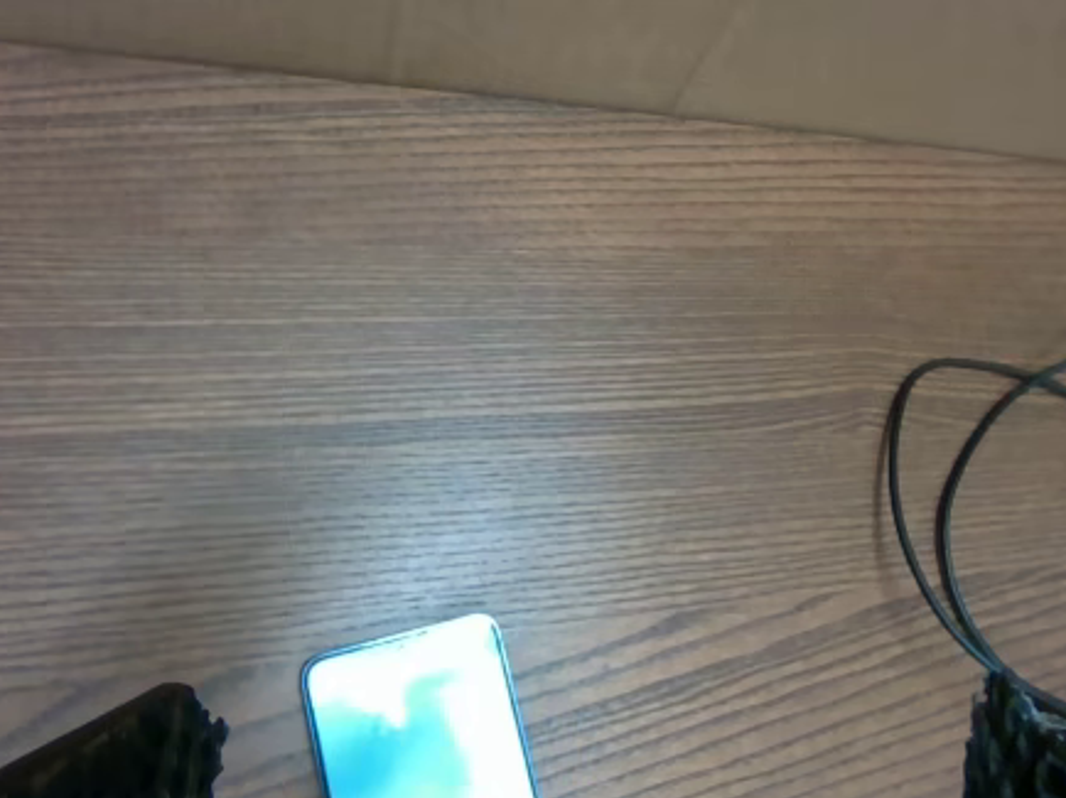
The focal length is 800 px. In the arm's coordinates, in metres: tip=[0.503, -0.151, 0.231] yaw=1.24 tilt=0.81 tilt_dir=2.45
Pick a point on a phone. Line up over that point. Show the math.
Phone: at (413, 715)
Spot straight below the gripper: (385, 690)
Offset right in the image ≈ 0.012 m
Offset up in the image ≈ -0.010 m
Image right, in the arm's axes = (cos(yaw), sin(yaw)) = (cos(1.24), sin(1.24)) = (0.325, 0.946)
Image up, in the arm's axes = (-sin(yaw), cos(yaw)) = (-0.946, 0.325)
Move = offset right × image right + offset up × image up = 0.012 × (0.325, 0.946) + (-0.010) × (-0.946, 0.325) = (0.013, 0.008) m
Goal = tip + move = (0.503, -0.151) + (0.013, 0.008) = (0.516, -0.143) m
Distance to move = √(0.013² + 0.008²) = 0.015 m
Lined up before the move (within 0.02 m)? 0.015 < 0.02, so yes
